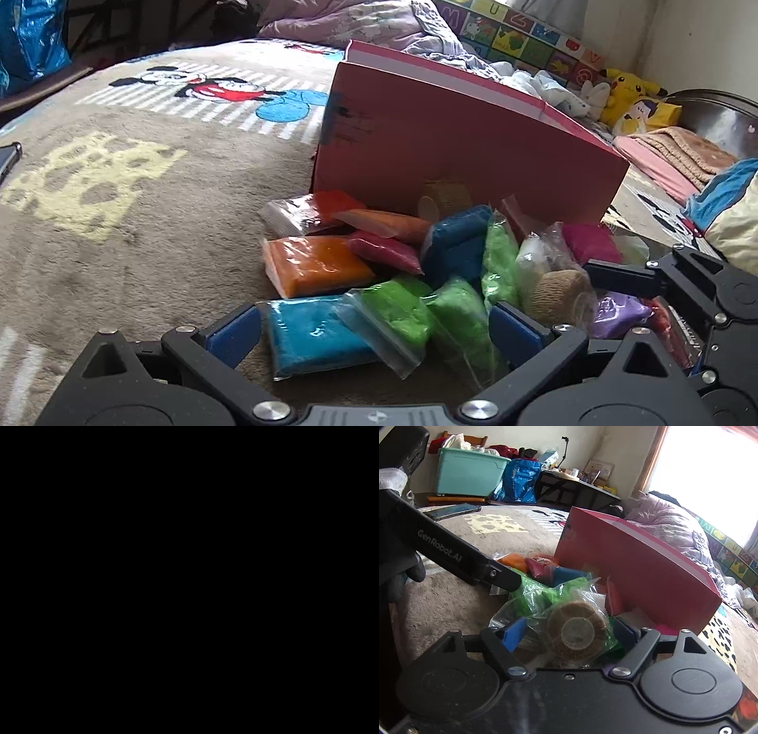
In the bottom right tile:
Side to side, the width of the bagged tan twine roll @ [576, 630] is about 2.0 in.
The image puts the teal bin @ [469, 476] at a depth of 32.4 in.
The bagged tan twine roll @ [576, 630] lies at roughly 5.5 in from the camera.
